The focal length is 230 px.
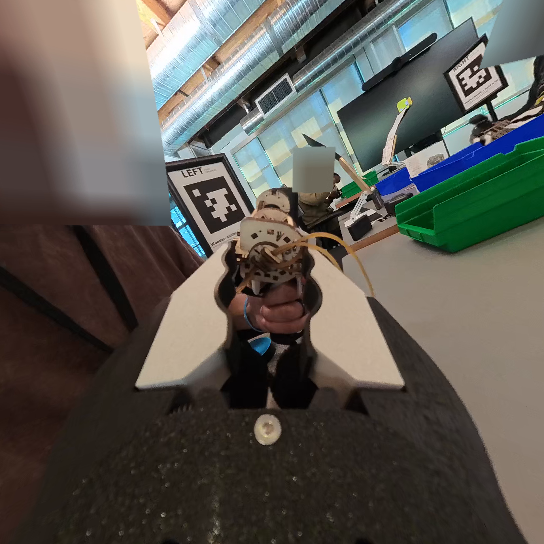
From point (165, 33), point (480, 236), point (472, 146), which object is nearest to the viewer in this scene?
point (480, 236)

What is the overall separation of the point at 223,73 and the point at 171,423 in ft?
12.871

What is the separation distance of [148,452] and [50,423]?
216 millimetres

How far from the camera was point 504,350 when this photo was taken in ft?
0.721

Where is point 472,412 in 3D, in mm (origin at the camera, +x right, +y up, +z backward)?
(165, -116, -187)

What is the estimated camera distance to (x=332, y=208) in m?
2.223

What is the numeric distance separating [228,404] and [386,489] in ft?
0.892

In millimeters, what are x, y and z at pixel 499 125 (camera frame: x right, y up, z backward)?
(755, 486, -758)

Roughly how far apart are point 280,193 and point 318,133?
556.6cm

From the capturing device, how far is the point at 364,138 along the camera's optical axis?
3403 mm

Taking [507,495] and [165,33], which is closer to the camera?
[507,495]

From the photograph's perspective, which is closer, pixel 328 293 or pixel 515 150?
pixel 328 293

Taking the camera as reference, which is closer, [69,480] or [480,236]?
[69,480]

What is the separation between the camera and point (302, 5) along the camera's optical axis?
2.539 meters

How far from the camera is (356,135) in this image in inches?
134.70

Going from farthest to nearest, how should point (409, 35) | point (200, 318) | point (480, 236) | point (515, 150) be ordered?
point (409, 35)
point (515, 150)
point (480, 236)
point (200, 318)

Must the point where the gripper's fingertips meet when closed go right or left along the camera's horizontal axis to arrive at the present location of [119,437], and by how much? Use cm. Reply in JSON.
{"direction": "left", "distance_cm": 3.4}

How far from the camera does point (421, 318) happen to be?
0.318m

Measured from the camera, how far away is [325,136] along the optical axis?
15.807 feet

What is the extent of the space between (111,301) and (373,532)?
0.292m

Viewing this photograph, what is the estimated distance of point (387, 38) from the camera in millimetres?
3838

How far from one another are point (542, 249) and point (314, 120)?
547.4 centimetres

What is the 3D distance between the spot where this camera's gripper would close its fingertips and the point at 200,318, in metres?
0.080

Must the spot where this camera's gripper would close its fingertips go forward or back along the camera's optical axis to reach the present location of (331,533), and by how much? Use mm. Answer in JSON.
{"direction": "back", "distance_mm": 115}

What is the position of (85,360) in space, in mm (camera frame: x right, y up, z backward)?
(-174, -82, -213)

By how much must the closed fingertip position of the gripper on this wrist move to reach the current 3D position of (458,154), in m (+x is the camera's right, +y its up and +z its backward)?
(0.669, 0.406, -0.667)

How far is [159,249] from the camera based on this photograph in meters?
0.355
